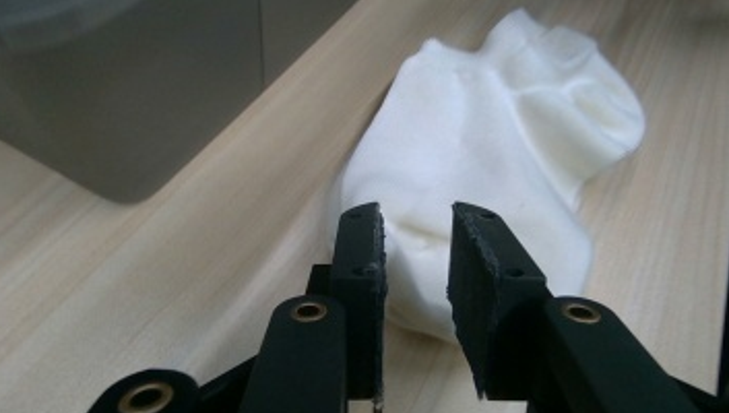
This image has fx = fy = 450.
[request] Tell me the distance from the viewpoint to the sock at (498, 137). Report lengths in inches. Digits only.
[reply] 6.2
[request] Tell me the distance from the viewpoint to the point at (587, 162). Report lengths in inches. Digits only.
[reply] 6.5
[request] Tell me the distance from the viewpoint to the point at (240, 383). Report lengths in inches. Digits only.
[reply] 2.5
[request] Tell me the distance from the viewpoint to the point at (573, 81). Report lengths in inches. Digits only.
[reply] 6.8
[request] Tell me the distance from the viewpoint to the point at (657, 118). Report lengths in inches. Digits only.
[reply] 8.0
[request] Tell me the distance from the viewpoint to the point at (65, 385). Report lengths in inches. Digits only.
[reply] 4.8
